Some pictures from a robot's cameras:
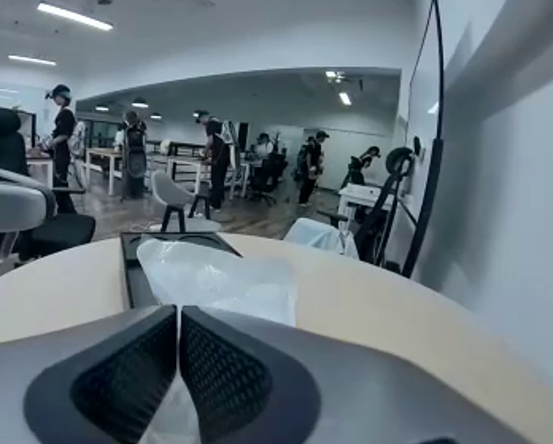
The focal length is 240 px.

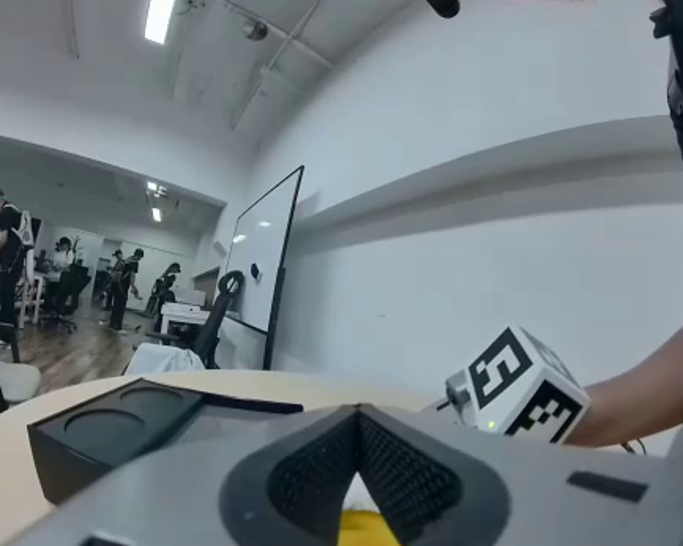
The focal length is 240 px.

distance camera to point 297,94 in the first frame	17.2 feet
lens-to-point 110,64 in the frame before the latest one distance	12.3 feet
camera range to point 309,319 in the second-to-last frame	1.5 feet
